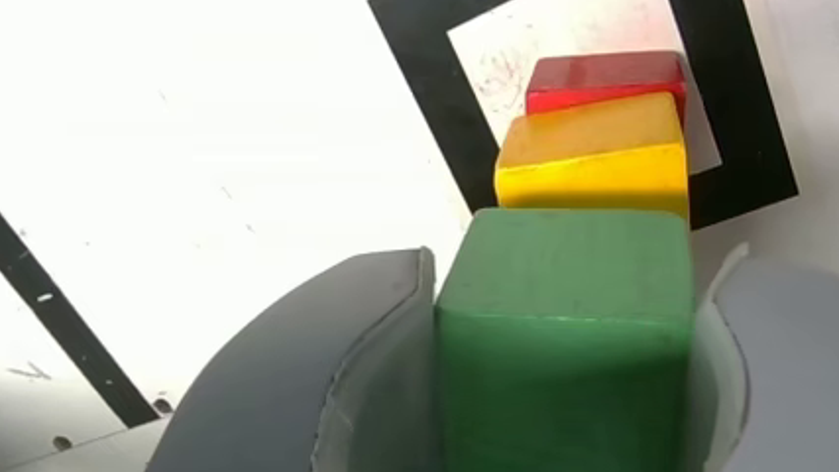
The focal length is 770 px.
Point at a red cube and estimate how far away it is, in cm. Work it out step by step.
Pixel: (606, 75)
Endpoints: (530, 77), (689, 89)
Size in the image = √((689 - 530)² + (89 - 77)²) = 159 px
True size ≈ 4.2 cm
Distance from the camera = focal length × true size / size in the image = 770 × 4.2 / 159 = 20.3 cm
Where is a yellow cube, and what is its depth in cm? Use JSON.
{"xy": [596, 160], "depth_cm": 15.7}
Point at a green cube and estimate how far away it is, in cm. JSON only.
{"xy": [564, 360], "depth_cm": 11.5}
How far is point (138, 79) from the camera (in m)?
0.256
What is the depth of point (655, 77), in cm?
19.3
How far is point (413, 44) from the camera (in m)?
0.234
